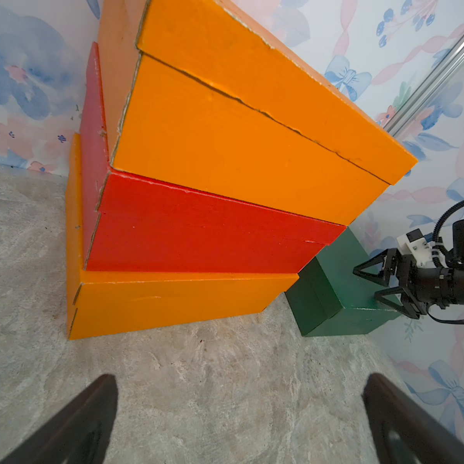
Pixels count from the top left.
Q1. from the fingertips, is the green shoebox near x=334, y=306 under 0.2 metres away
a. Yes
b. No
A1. b

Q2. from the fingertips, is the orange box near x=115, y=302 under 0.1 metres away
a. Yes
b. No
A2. b

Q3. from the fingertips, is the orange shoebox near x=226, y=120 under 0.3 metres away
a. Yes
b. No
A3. a

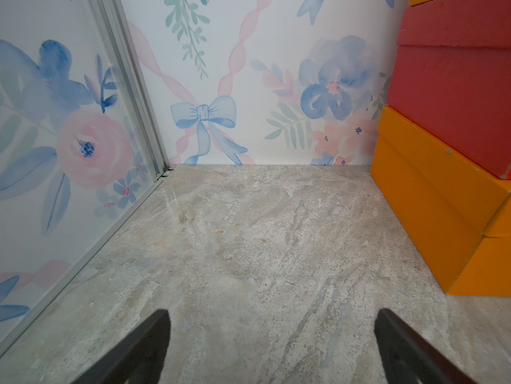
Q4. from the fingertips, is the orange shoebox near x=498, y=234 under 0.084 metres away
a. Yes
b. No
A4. b

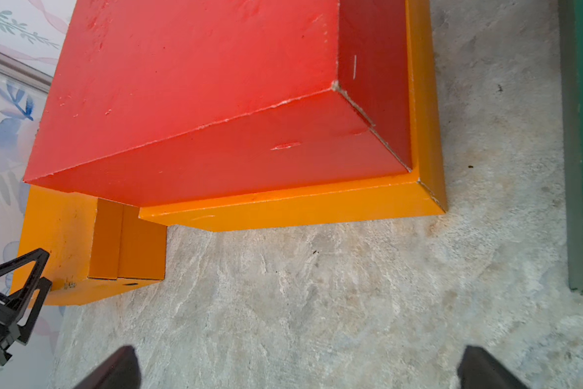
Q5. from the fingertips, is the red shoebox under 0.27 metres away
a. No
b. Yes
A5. b

